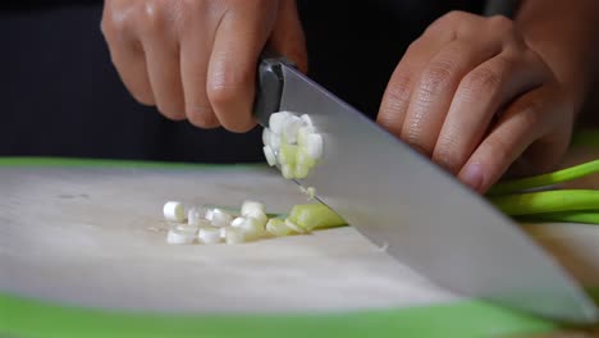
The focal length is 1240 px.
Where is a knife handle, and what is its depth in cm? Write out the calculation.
Pixel: (269, 86)
Opposite edges: (263, 126), (274, 54)
Apparent size = sqrt((274 - 263)**2 + (126 - 54)**2) = 73 px
Physical size ~ 3.3 cm
Depth = focal length * physical size / apparent size = 1240 * 3.3 / 73 = 56.1 cm
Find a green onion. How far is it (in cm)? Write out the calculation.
Pixel: (315, 217)
Opposite edges: (289, 213), (346, 222)
Apparent size = sqrt((346 - 289)**2 + (222 - 213)**2) = 58 px
Physical size ~ 2.5 cm
Depth = focal length * physical size / apparent size = 1240 * 2.5 / 58 = 53.4 cm
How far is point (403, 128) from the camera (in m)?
0.541
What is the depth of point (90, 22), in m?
0.757
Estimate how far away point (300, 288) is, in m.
0.470
